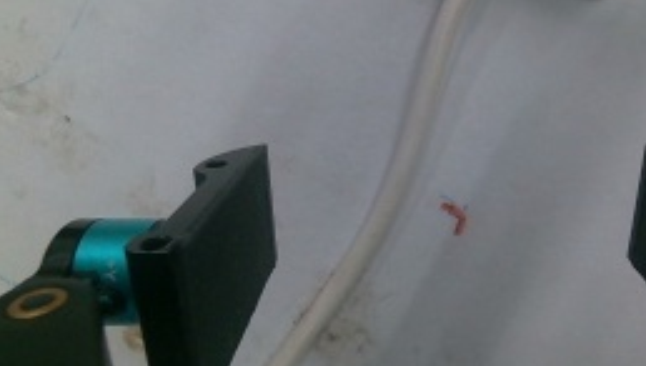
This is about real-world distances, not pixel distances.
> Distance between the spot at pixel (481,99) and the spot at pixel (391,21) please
Roughly 0.040 m
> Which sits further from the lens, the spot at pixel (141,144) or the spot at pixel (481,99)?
The spot at pixel (141,144)
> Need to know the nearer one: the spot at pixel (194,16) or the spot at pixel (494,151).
The spot at pixel (494,151)
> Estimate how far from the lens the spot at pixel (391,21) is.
Roughly 0.177 m
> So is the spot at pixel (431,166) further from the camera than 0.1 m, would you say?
Yes
